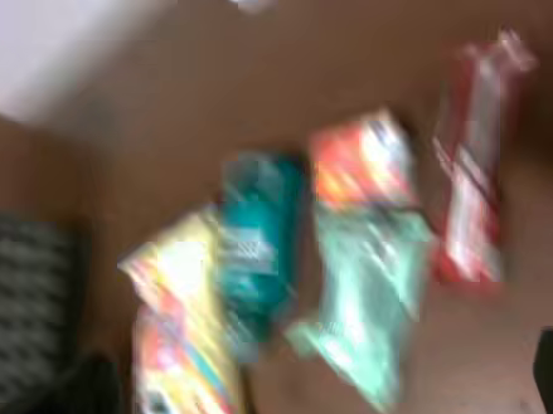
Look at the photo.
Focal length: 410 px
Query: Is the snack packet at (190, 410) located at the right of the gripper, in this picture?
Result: no
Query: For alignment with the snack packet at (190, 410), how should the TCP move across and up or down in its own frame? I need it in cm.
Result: The gripper should go 10.9 centimetres to the left and 22.1 centimetres down.
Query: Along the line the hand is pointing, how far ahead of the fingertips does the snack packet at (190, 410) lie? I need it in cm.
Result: Still 18.1 centimetres.
